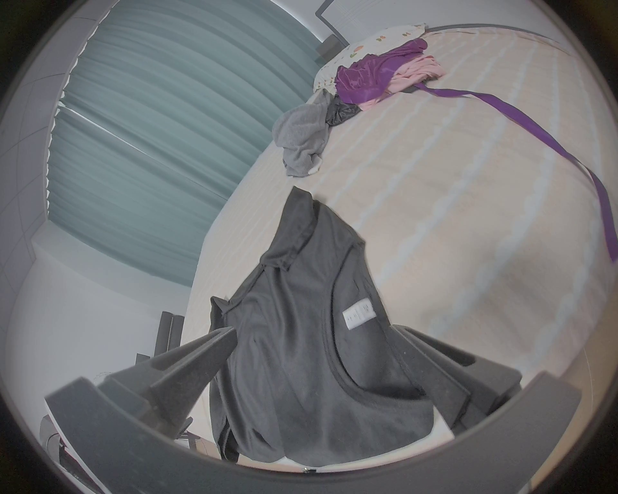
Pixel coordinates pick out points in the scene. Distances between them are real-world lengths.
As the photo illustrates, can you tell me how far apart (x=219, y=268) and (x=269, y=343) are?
0.474 m

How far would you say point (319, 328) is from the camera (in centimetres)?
18.9

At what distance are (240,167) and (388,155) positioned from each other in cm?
154.8

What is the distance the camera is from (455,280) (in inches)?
4.50

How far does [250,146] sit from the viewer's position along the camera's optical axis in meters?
1.322

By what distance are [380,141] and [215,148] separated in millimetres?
1531

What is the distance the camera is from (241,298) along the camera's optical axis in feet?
1.177

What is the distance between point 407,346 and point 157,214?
2.171m

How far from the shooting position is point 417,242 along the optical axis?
0.153m

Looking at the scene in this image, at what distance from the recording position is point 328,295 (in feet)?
0.656

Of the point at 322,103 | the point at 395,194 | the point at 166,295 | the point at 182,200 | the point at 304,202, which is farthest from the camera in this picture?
the point at 166,295

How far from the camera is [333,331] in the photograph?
0.173 meters

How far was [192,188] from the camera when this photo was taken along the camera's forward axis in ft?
4.540

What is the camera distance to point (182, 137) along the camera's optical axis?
1.055m

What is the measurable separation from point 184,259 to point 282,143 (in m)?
2.203

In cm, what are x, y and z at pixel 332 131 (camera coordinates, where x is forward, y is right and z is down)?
(40.4, 6.8, -32.1)

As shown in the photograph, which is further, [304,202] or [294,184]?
[294,184]

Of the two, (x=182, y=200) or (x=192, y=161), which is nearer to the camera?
(x=192, y=161)

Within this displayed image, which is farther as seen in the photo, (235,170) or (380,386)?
(235,170)

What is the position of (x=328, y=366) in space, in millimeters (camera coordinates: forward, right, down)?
(151, 21, 125)

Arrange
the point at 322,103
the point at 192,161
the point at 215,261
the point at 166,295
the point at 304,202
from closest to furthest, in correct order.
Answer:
the point at 304,202 < the point at 322,103 < the point at 215,261 < the point at 192,161 < the point at 166,295

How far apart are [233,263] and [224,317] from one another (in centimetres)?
17.6

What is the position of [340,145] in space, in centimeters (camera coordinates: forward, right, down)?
(34.4, 7.3, -23.4)
